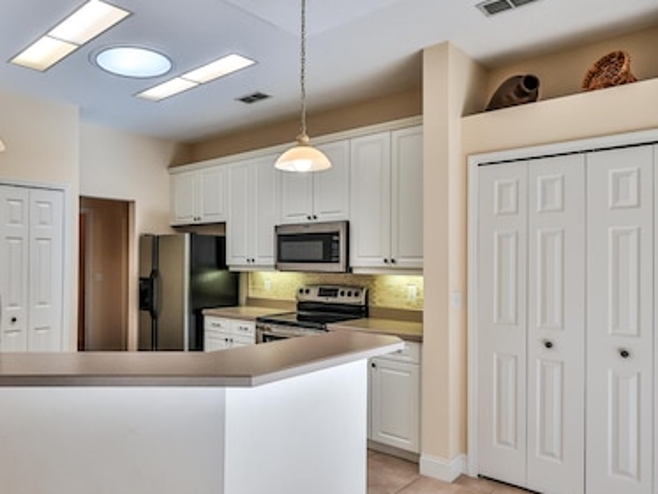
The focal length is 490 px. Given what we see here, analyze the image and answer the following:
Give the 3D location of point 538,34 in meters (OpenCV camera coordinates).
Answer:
(1.25, -1.29, 3.28)

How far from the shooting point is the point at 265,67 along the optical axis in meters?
3.58

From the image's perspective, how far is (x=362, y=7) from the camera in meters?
2.63

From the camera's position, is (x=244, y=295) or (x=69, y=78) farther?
(x=244, y=295)

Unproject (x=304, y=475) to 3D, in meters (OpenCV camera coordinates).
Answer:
(-0.12, 0.98, 2.09)

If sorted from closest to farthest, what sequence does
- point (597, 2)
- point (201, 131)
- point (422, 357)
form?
point (597, 2) → point (422, 357) → point (201, 131)

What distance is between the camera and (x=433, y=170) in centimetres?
347

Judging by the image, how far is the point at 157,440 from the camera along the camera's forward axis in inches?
63.9

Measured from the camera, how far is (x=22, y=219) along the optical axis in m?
3.87

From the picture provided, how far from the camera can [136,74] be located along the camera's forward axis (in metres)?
3.50

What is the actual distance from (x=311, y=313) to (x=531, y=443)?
2.02 meters

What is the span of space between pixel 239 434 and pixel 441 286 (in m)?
1.99

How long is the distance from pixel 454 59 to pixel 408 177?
0.86 metres

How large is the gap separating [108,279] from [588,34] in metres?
5.29

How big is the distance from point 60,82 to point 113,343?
329cm

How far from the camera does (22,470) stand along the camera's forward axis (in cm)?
148

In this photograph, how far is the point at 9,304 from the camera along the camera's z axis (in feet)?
12.3

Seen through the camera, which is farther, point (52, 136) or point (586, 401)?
point (52, 136)

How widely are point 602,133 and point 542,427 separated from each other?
1.77m

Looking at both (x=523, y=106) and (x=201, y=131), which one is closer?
(x=523, y=106)

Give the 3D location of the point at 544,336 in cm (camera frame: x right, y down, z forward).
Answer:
(128, 55, 324)

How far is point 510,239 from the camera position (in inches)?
132

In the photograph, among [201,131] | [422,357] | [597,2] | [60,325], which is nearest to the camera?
[597,2]
